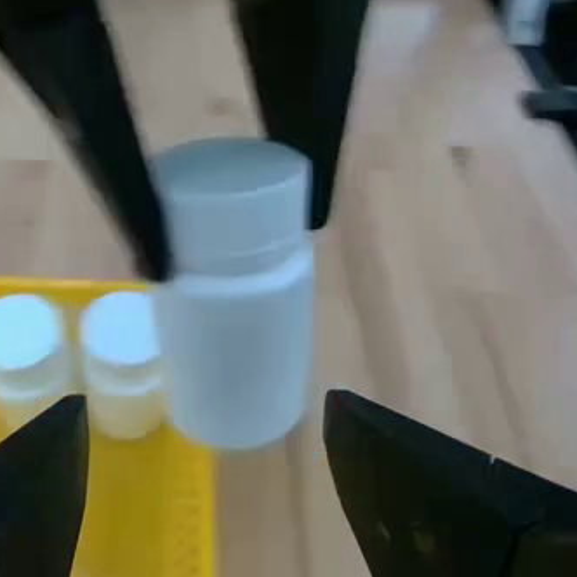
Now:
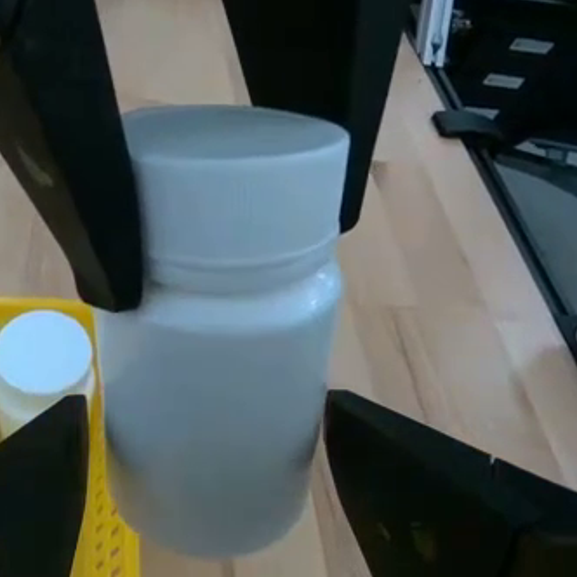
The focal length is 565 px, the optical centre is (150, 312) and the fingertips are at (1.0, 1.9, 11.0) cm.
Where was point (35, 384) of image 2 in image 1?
[117, 355]
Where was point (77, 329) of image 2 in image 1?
[149, 307]
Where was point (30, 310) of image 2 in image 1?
[110, 291]
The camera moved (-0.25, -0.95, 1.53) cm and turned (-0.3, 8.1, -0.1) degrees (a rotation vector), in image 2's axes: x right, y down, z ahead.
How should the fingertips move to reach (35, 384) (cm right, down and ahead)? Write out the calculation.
Match in image 1: (117, 355)
Lens distortion: small
With the camera's turn undone = (117, 355) rotated by (0.3, -8.1, 0.1) degrees = (36, 353)
Shift in y = 353 - 384 = -31 px
Pixels from centre = 353 - 312 = 41 px
Depth = (focal length * move down - pixels from centre * move ahead) / shift = (565 * (-0.95) - 41 * 1.53) / (-31) = (-536.75 - 62.73) / (-31) = -599.48 / (-31) = 19.3 cm
Right of the camera = (x - centre x) * depth / focal length = (35 - 150) * 19.3 / 565 = -3.9 cm
Down from the camera = (y - centre y) * depth / focal length = (384 - 312) * 19.3 / 565 = 2.5 cm
From the fingertips = (right, down, depth) - fingertips = (-3.9, 2.5, 19.3) - (1.0, 1.9, 11.0) = (-4.9, 0.6, 8.3) cm
If I closed now, would that point be between the fingertips? no
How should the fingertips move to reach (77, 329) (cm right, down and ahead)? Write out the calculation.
Match in image 1: (149, 307)
Lens distortion: small
With the camera's turn undone = (149, 307) rotated by (0.3, -8.1, 0.1) degrees = (69, 304)
Shift in y = 304 - 329 = -25 px
Pixels from centre = 304 - 312 = -8 px
Depth = (focal length * move down - pixels from centre * move ahead) / shift = (565 * (-0.95) - (-8) * 1.53) / (-25) = (-536.75 - (-12.24)) / (-25) = -524.51 / (-25) = 21.0 cm
Right of the camera = (x - centre x) * depth / focal length = (77 - 150) * 21.0 / 565 = -2.7 cm
Down from the camera = (y - centre y) * depth / focal length = (329 - 312) * 21.0 / 565 = 0.6 cm
From the fingertips = (right, down, depth) - fingertips = (-2.7, 0.6, 21.0) - (1.0, 1.9, 11.0) = (-3.7, -1.3, 10.0) cm
If I closed now, would that point be between the fingertips? no
